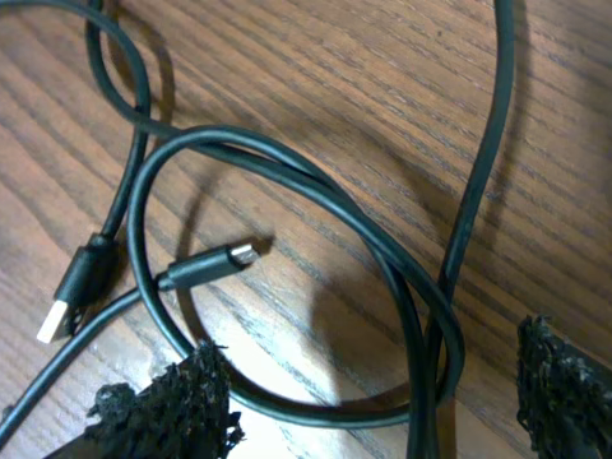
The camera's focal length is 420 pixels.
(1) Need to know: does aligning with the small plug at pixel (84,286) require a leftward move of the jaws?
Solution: Yep.
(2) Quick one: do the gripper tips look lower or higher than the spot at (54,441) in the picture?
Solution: Higher.
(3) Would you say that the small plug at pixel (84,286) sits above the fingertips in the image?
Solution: Yep.
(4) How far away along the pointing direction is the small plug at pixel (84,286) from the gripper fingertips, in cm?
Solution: About 3.9 centimeters.
